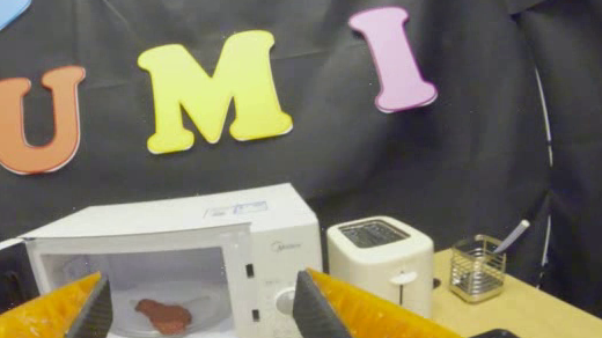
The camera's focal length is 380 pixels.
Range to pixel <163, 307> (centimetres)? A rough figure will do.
~57 cm.

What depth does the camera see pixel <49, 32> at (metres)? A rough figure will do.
~0.78 m.

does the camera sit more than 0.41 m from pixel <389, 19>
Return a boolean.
True

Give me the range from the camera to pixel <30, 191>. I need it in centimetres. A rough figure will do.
~78 cm.

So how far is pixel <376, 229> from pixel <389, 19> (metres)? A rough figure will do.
~0.62 m.

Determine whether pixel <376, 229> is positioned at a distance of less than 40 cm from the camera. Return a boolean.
False

